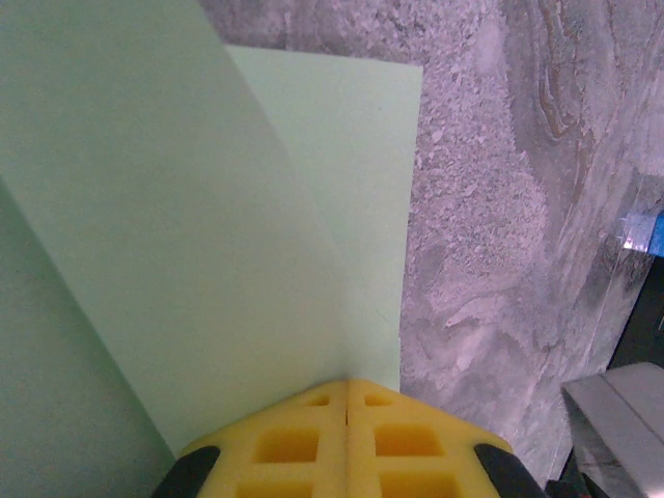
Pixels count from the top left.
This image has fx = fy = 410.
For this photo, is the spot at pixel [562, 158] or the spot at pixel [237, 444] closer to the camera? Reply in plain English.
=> The spot at pixel [237, 444] sits closer.
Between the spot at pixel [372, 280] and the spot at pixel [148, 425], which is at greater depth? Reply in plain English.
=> The spot at pixel [372, 280], I'd say.
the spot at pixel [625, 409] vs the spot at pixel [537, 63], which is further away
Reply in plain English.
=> It would be the spot at pixel [537, 63].
